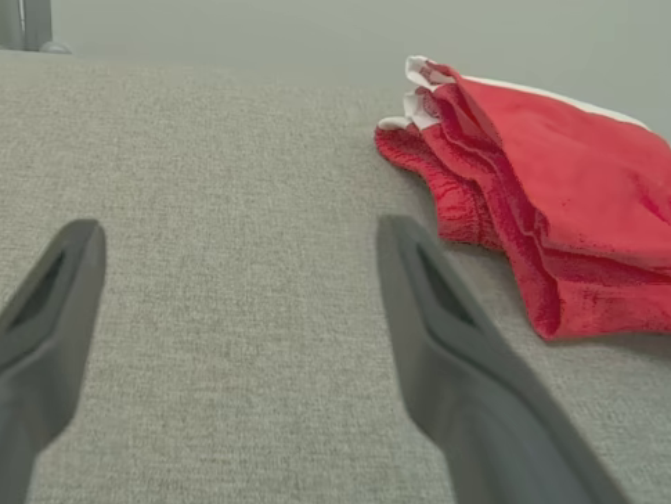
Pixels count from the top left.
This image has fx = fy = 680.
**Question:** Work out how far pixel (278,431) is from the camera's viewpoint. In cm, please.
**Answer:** Estimated at 22.2 cm.

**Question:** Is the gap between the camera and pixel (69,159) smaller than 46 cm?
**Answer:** yes

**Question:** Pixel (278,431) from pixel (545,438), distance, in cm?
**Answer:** That's roughly 15.4 cm.

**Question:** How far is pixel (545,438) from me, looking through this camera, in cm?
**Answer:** Approximately 7.8 cm.

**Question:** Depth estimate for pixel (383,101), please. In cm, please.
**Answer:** Estimated at 42.7 cm.

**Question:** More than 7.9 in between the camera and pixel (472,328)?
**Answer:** no

